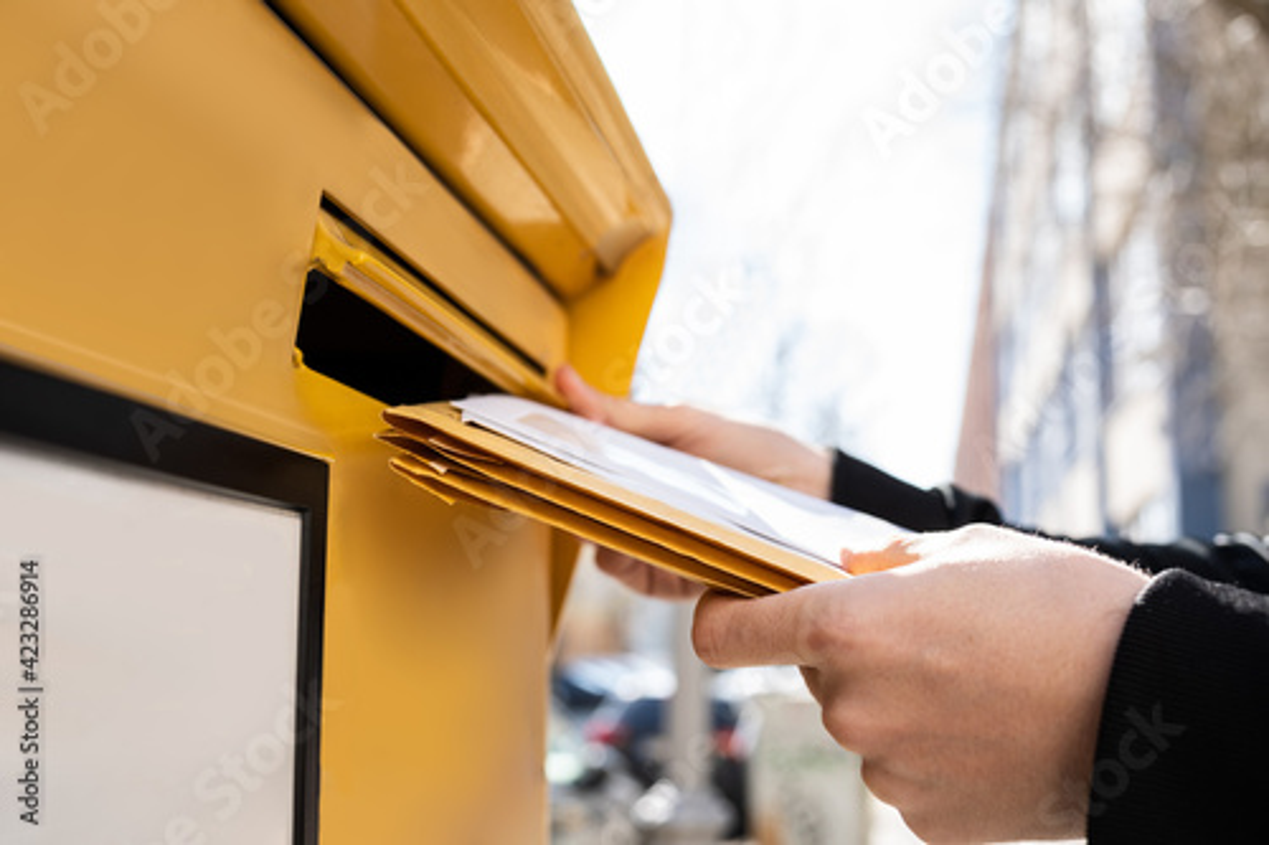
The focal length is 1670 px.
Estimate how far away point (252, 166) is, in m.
0.55
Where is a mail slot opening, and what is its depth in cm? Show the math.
Location: (376, 351)
Endpoints: (300, 313), (491, 392)
Size in the image = √((491 − 300)² + (392 − 313)²) = 207 px
True size ≈ 8.3 cm
Depth = focal length × true size ÷ size in the image = 1670 × 8.3 ÷ 207 = 67.0 cm
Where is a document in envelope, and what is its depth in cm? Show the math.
Location: (625, 493)
Endpoints: (387, 417), (889, 534)
Size in the image = √((889 − 387)² + (534 − 417)²) = 515 px
True size ≈ 18.7 cm
Depth = focal length × true size ÷ size in the image = 1670 × 18.7 ÷ 515 = 60.6 cm
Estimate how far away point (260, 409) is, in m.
0.55
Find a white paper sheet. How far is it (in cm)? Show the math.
Location: (678, 478)
Endpoints: (455, 402), (892, 534)
Size in the image = √((892 − 455)² + (534 − 402)²) = 457 px
True size ≈ 18.6 cm
Depth = focal length × true size ÷ size in the image = 1670 × 18.6 ÷ 457 = 68.0 cm
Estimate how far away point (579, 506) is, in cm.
59.6
